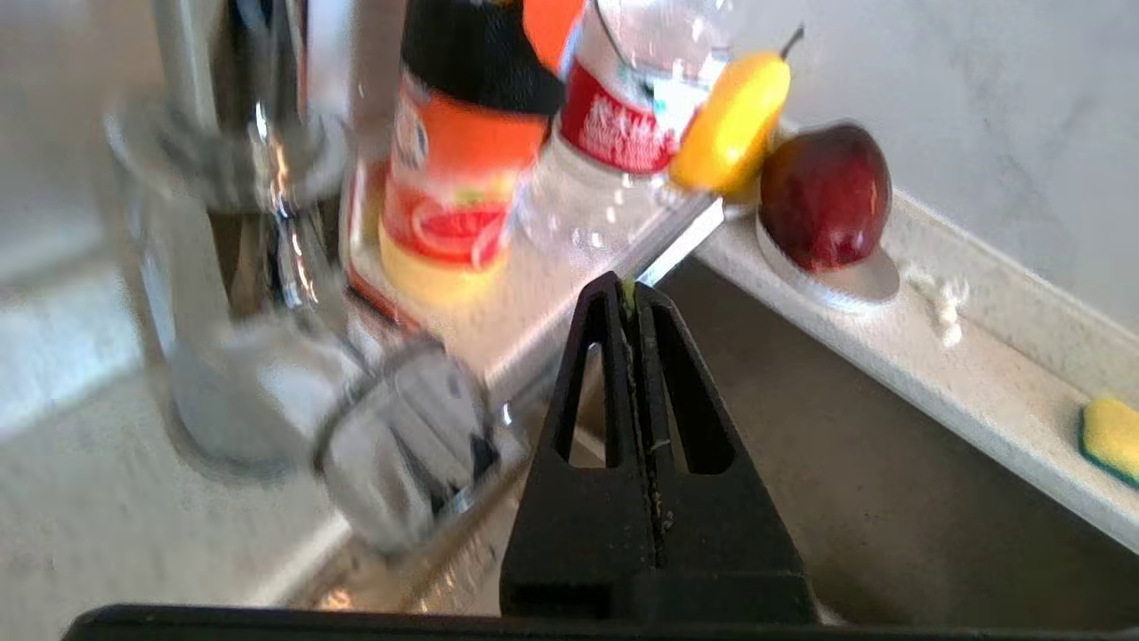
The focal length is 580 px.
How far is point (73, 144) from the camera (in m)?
0.156
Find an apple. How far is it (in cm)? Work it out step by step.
Position in the image: (824, 181)
Edge pixels: (808, 132), (843, 266)
Size in the image = √((843 - 808)² + (266 - 132)²) = 138 px
True size ≈ 8.9 cm
Distance from the camera = focal length × true size / size in the image = 580 × 8.9 / 138 = 37.4 cm
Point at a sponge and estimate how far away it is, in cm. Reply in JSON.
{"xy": [1109, 428], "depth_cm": 35.5}
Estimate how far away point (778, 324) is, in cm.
38.2
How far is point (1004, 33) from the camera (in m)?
0.350
